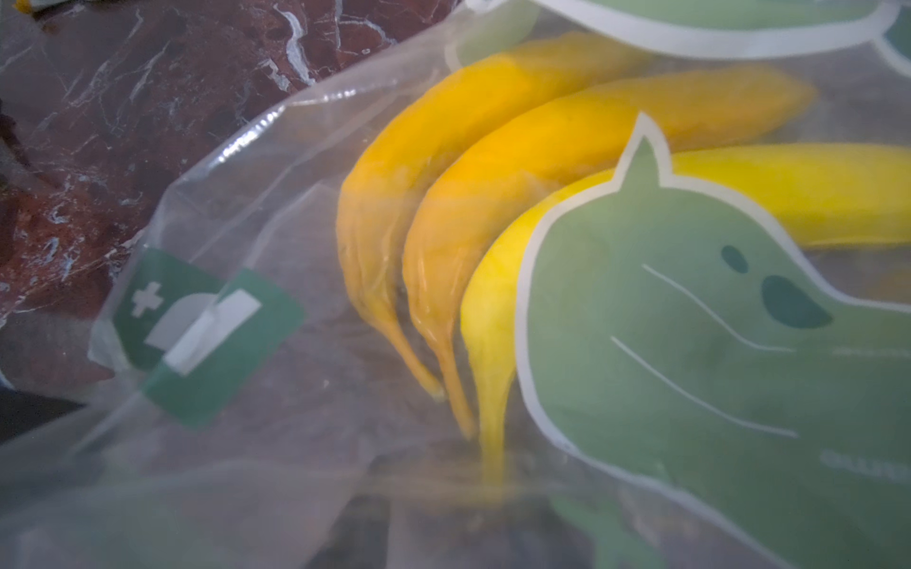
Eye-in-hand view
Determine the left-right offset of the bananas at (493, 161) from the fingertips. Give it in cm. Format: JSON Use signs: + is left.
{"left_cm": -1.5}
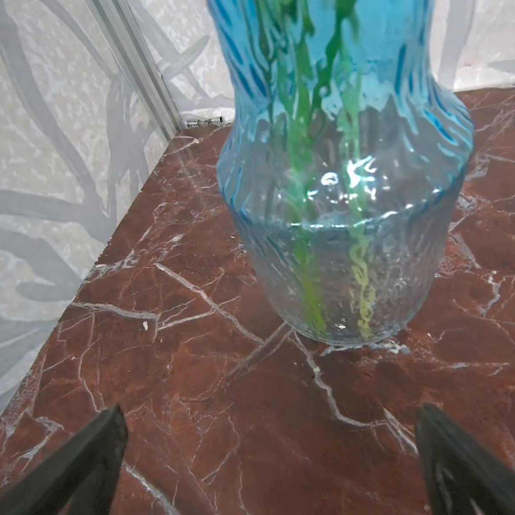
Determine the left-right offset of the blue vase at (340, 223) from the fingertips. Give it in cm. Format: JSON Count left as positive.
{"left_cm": -2.7}
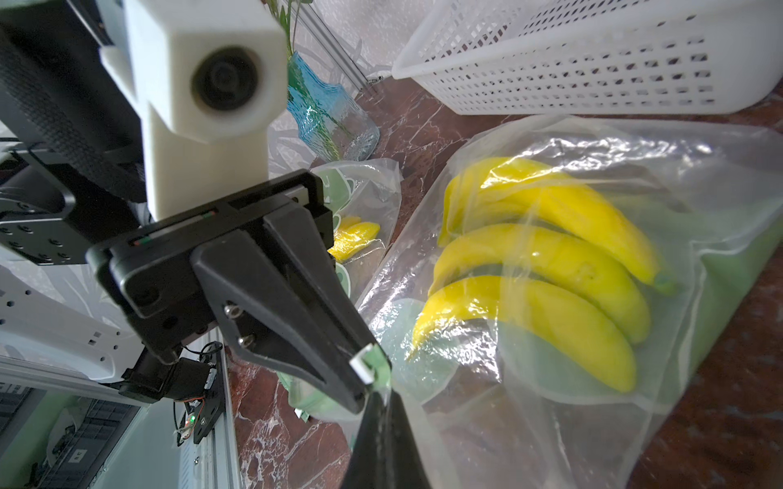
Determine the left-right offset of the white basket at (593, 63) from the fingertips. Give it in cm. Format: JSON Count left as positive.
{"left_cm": -14.2}
